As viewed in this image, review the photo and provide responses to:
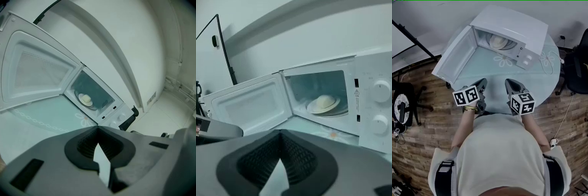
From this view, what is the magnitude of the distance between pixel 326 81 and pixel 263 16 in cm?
73.7

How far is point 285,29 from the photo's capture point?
0.778 meters

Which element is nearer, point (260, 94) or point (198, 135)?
point (198, 135)

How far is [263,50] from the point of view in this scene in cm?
91.2

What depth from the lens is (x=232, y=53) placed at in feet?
3.357

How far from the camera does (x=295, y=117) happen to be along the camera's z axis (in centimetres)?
53.8

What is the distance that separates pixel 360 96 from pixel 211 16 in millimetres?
1667

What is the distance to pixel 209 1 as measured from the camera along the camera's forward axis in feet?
2.183

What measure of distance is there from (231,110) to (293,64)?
692 millimetres

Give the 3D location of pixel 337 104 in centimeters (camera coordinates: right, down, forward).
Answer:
(17.9, 3.2, 41.1)

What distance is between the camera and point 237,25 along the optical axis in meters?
0.721

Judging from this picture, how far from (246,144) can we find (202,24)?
1.856 metres

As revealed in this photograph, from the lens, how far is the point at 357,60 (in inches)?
7.25

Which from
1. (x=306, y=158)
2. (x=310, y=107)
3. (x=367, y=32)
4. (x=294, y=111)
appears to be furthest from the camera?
(x=367, y=32)

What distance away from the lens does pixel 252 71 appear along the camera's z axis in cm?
104.4

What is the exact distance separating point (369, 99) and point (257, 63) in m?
1.029

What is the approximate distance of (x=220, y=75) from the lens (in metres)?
0.836

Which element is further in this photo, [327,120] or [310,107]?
[310,107]

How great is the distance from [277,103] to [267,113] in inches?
2.56

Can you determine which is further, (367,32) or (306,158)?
(367,32)

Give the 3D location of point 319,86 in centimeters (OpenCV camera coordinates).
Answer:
(16.5, -7.2, 64.4)

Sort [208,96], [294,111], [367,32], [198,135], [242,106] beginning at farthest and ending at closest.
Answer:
[367,32] → [294,111] → [242,106] → [208,96] → [198,135]

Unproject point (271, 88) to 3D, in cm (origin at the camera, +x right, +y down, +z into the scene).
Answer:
(-10.4, -4.3, 44.9)
